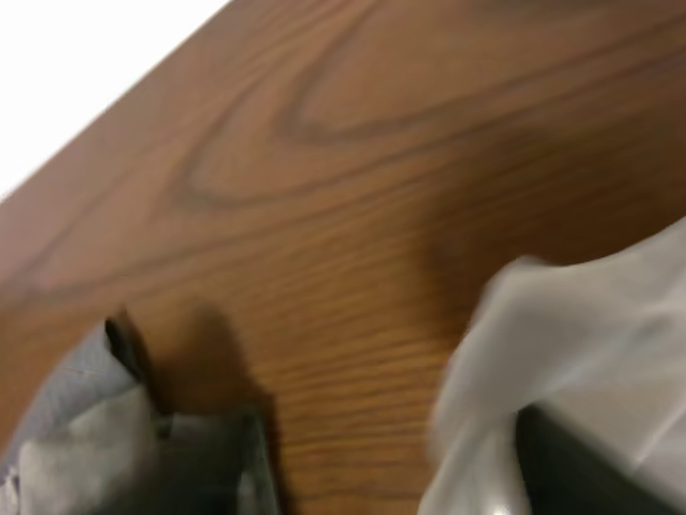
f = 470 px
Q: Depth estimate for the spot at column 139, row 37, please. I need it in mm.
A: 308 millimetres
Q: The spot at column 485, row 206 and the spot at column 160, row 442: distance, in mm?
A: 151 millimetres
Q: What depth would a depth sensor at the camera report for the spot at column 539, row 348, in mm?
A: 142 millimetres
